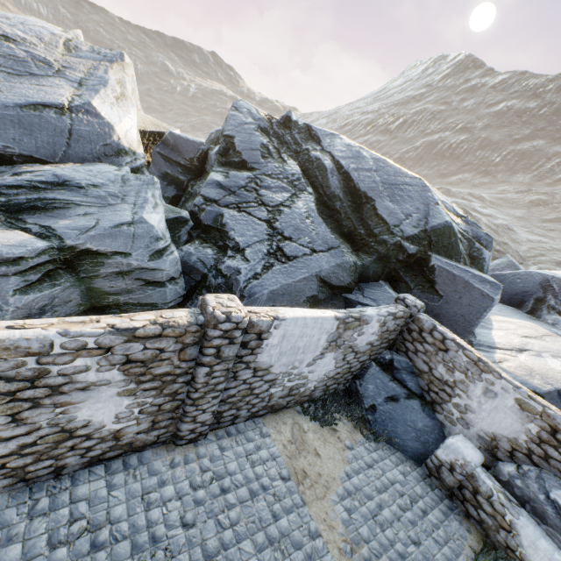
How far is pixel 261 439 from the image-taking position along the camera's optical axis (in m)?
6.37

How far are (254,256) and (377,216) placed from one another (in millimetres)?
5306

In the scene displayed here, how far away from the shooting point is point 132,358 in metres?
4.11

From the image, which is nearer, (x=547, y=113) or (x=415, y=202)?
(x=415, y=202)

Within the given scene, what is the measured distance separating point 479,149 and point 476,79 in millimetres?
30197

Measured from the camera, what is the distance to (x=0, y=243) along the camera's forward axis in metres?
5.63

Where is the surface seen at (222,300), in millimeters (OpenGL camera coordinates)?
(-990, -335, -4762)

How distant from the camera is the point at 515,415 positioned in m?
6.37

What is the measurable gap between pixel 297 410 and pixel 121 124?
12.2 metres

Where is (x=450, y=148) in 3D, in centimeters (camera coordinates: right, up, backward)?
(4015, 3107, -6606)

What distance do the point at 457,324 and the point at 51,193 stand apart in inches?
512

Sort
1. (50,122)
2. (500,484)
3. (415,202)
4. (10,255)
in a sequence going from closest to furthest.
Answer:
(10,255) < (500,484) < (50,122) < (415,202)

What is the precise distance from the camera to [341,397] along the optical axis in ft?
27.0

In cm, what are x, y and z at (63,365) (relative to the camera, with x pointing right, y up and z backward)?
(-282, -111, -364)

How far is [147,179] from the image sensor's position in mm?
9367

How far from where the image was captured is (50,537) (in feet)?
13.1

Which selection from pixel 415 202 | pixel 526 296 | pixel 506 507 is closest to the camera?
pixel 506 507

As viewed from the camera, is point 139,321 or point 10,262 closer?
point 139,321

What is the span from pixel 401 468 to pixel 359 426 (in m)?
1.28

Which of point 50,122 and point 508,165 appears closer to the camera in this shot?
point 50,122

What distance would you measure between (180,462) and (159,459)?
1.28ft

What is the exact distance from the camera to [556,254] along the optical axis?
101 feet

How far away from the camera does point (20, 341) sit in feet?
10.6
